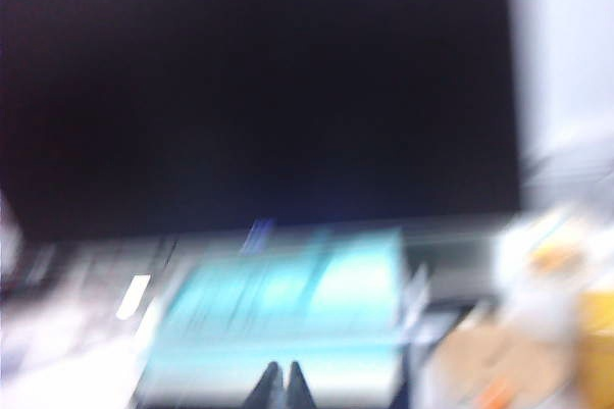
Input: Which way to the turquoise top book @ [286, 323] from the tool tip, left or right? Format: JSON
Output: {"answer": "left"}
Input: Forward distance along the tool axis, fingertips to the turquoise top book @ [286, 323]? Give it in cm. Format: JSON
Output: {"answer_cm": 24.9}
